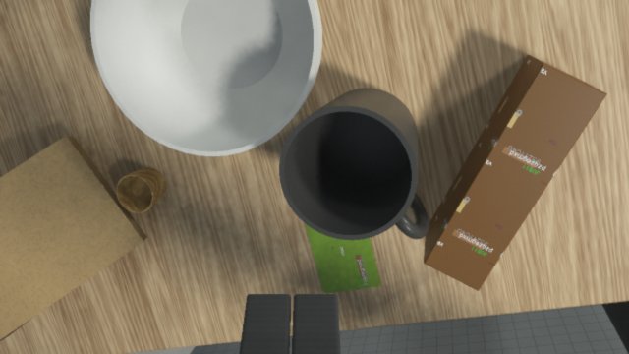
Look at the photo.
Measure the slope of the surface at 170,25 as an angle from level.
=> ~33 degrees
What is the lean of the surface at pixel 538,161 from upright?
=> ~90 degrees
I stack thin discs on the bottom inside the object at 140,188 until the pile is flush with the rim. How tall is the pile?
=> ~2.2 cm
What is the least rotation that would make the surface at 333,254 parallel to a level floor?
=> ~0 degrees
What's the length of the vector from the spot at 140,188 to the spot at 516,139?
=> ~33.1 cm
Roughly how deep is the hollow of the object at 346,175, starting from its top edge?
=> ~10.3 cm
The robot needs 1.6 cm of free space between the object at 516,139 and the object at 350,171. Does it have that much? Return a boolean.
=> False
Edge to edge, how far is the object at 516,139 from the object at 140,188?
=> ~23.6 cm
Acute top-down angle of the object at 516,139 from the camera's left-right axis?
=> ~65 degrees
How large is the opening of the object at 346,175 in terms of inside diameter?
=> ~8.4 cm
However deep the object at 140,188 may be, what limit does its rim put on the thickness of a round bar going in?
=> ~3.3 cm
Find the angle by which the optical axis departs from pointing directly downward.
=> ~21 degrees
